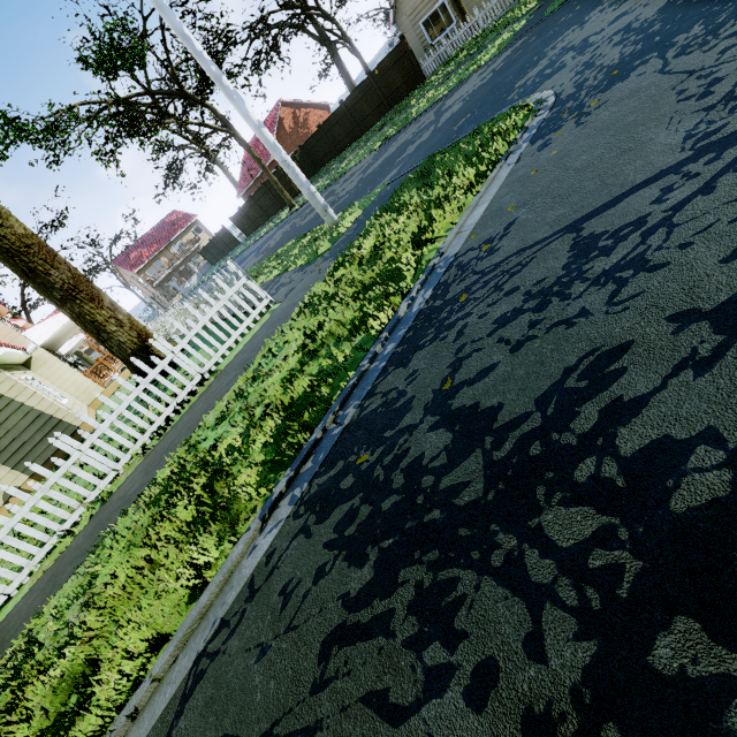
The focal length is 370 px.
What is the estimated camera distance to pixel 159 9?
21.8 feet

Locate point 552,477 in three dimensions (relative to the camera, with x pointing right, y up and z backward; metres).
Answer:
(0.80, -0.47, -1.60)

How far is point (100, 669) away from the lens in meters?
2.50

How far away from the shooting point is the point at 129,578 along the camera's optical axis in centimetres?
331

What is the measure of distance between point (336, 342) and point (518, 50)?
1047 centimetres

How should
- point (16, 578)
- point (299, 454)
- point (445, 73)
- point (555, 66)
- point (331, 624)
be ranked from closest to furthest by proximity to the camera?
point (331, 624) → point (299, 454) → point (16, 578) → point (555, 66) → point (445, 73)

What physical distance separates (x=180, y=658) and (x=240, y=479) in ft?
4.18

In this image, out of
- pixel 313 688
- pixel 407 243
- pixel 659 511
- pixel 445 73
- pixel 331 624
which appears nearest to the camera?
pixel 659 511

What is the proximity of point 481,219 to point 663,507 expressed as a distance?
3.34 metres

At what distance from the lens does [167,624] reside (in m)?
2.66

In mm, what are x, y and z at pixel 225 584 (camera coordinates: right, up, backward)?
(-1010, -1521, -2596)

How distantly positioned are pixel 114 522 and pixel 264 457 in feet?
8.98

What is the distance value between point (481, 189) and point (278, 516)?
164 inches

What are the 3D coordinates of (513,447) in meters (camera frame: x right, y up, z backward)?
(0.71, -0.39, -1.82)

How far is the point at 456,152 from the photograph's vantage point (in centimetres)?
607

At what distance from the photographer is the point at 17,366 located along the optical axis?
13.1 metres

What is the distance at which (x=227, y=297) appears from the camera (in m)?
6.96

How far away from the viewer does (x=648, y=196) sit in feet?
7.94

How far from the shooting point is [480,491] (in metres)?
1.78

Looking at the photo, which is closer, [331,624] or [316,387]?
[331,624]

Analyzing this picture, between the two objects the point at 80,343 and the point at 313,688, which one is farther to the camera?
the point at 80,343

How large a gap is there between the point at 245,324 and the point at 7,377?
8744 mm

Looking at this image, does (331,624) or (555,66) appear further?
(555,66)
